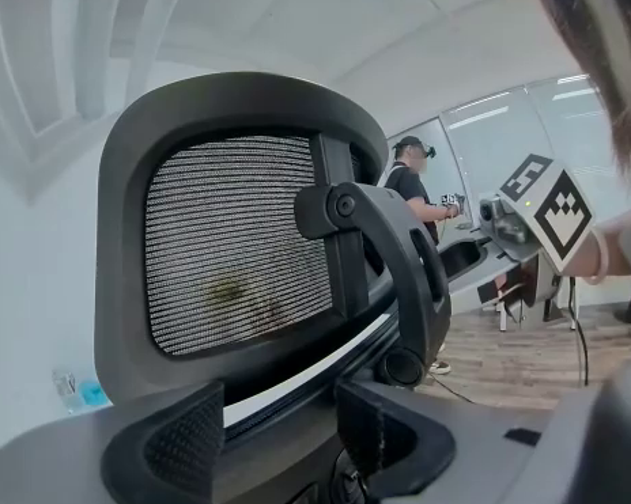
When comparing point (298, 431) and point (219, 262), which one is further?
point (219, 262)

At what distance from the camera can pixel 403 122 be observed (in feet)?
7.870

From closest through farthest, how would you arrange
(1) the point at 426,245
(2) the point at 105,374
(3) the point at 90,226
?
1. (2) the point at 105,374
2. (1) the point at 426,245
3. (3) the point at 90,226

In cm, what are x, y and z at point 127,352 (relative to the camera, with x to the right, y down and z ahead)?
(-8.8, 4.7, 6.5)

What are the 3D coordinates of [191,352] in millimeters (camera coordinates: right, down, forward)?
(-60, 49, 81)

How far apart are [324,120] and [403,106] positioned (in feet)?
9.400

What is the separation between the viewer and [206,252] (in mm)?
92

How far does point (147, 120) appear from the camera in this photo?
0.242 ft

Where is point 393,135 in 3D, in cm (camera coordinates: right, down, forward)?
(108.2, -157.1, 260.6)

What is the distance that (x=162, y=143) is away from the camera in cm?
8.1

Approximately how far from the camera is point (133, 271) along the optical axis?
2.87 inches

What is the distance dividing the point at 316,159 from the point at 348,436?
5.74 inches

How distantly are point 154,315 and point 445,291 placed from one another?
16.5 cm

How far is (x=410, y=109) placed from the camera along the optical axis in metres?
2.196

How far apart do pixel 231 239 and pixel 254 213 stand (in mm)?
19

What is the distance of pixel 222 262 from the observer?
10.2 cm

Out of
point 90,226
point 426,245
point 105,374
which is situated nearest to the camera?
point 105,374

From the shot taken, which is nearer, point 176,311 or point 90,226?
point 176,311

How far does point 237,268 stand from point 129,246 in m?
0.056

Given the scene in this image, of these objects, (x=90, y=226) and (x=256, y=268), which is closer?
(x=256, y=268)

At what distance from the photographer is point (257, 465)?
6.2cm

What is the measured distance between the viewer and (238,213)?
4.06 inches

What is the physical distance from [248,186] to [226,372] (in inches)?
3.81
